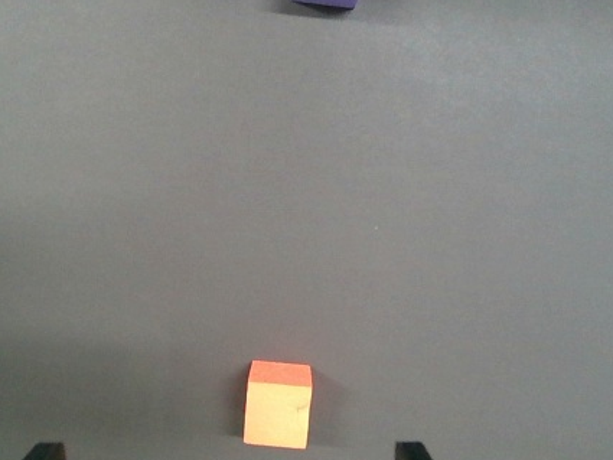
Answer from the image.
Does the orange block measure less than 40 mm from side to side? Return a boolean.
false

depth from camera for the orange block
Roughly is fine.
528 mm

